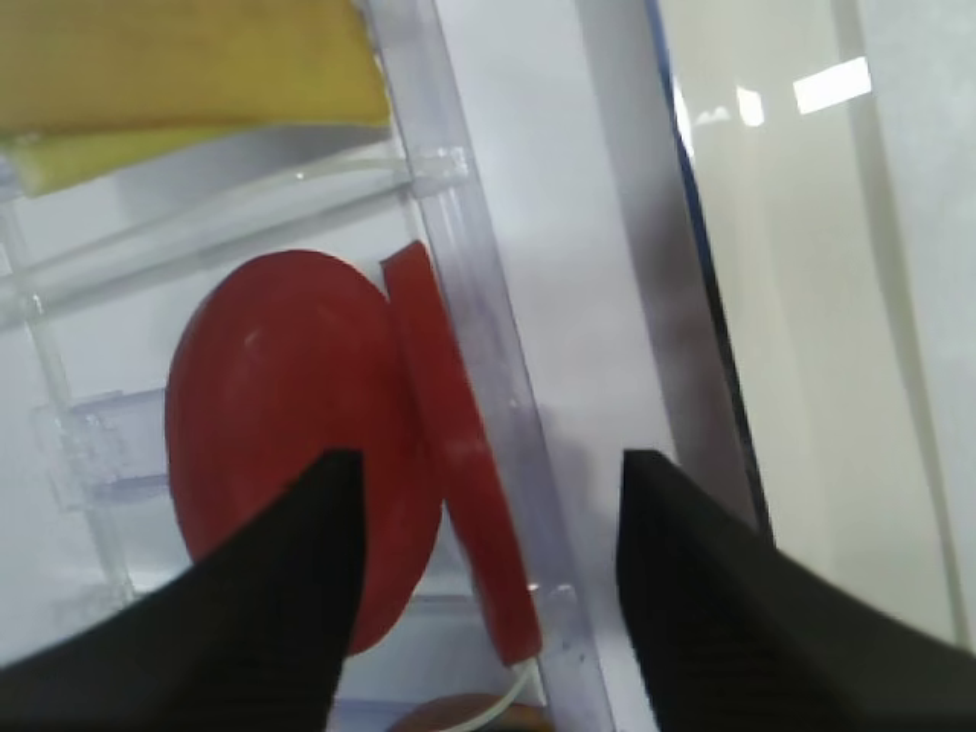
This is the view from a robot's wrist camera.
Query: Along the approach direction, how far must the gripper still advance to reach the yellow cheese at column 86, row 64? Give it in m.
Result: 0.038
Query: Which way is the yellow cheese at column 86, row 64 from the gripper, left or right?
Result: left
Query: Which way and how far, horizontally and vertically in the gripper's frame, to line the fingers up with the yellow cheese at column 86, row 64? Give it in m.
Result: 0.071 left, then 0.066 up
